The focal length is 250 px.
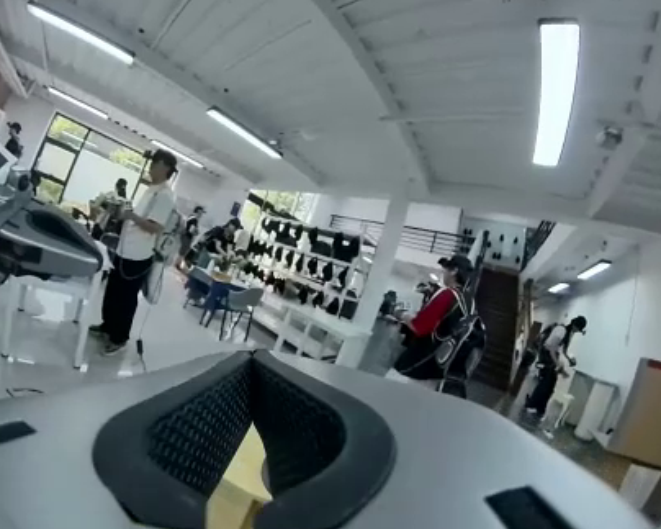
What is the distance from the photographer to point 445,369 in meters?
1.651

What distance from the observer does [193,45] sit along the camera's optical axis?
1.563 meters

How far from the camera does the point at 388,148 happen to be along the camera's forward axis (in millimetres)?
2891

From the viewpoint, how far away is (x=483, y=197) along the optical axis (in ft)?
10.036

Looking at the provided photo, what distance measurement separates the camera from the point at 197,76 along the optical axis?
2.049m

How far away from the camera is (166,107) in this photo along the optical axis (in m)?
2.766

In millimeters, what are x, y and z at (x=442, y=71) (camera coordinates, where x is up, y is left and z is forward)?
(1390, -942, 1561)

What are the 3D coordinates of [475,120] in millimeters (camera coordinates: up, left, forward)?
(1217, -1380, 1984)

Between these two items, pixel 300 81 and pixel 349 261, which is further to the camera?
pixel 349 261

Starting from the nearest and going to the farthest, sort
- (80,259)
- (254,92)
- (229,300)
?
(80,259) < (254,92) < (229,300)

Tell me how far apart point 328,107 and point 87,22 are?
2738 millimetres

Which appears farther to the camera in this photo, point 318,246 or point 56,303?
point 318,246

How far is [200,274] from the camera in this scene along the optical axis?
123.14 inches

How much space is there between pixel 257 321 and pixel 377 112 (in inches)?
138.62

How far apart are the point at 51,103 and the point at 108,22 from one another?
405.1cm

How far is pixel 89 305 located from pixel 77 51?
11.418 ft

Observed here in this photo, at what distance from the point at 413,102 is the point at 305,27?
114.6 cm

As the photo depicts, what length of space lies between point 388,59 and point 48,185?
22.144ft

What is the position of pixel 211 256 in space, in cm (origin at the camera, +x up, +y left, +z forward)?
(8.6, 166.3, 323.7)

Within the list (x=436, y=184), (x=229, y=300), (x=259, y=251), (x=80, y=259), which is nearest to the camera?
(x=80, y=259)

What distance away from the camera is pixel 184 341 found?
236.3cm

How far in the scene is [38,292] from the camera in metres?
1.429

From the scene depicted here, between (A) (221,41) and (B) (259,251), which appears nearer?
(A) (221,41)
